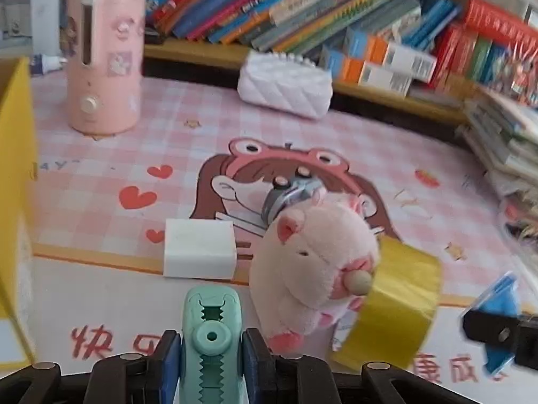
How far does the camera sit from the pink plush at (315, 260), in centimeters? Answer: 19.3 cm, roughly.
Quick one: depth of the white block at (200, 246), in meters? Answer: Close to 0.275 m.
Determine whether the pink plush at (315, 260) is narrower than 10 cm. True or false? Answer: True
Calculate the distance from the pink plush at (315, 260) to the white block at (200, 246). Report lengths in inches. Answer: Looks like 4.0 in.
